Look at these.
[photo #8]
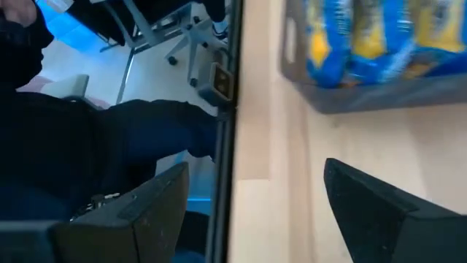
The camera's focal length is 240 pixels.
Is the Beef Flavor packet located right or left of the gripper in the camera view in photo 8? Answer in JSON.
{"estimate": "right"}

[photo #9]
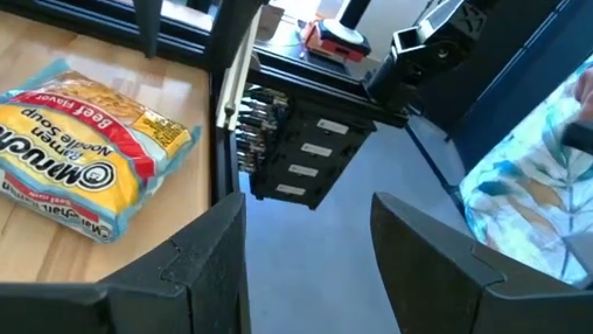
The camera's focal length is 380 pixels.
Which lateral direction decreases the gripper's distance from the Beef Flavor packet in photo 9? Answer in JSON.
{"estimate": "left"}

